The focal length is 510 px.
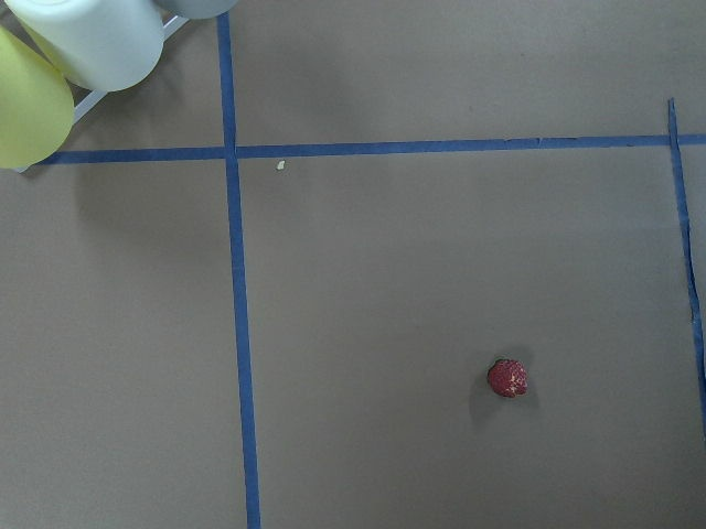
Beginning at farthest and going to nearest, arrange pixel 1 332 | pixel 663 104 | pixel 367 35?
1. pixel 663 104
2. pixel 367 35
3. pixel 1 332

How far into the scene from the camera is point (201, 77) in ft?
1.355

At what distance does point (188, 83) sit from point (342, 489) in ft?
1.137

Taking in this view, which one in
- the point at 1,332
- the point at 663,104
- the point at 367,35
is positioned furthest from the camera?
the point at 663,104

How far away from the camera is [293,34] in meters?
0.427

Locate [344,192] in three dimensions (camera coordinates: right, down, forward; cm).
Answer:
(-0.7, -6.2, 42.4)

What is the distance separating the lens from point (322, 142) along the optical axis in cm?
42.4

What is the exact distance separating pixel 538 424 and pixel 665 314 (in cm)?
15.5

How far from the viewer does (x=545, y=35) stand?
46.2 centimetres

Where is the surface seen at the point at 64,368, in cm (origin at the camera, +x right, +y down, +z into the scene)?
(-21.5, 7.5, 38.2)

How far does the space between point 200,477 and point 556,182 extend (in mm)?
383

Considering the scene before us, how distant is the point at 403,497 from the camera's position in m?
0.412

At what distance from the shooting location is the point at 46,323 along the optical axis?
15.04 inches

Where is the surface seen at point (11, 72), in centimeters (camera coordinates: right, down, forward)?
(-17.3, -9.9, 25.7)

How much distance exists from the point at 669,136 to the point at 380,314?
0.318 m

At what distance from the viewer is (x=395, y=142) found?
0.433m

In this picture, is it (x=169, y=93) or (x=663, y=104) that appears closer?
(x=169, y=93)

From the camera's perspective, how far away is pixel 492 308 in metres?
0.435

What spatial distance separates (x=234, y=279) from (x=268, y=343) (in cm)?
5.7

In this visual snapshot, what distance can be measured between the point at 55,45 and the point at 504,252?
351 mm

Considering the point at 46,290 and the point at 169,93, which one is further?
the point at 169,93

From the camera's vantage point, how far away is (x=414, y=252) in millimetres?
429

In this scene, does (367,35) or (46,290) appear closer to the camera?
(46,290)
